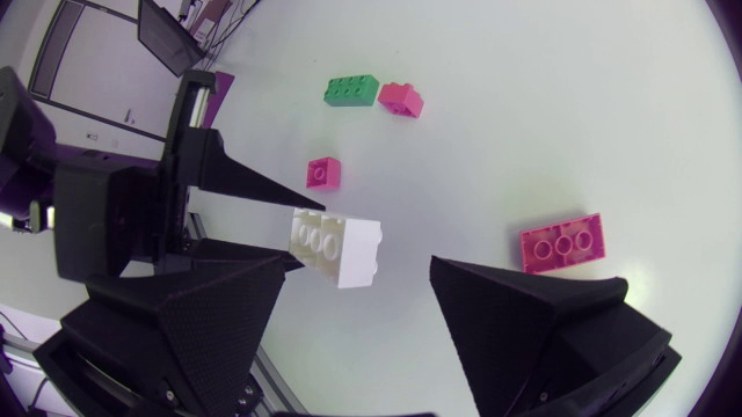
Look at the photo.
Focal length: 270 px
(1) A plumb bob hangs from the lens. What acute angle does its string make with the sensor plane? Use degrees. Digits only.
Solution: 56
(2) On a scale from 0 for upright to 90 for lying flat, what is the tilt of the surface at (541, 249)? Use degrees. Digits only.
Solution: 85
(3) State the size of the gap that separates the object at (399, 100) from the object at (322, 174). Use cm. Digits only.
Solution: 7.5
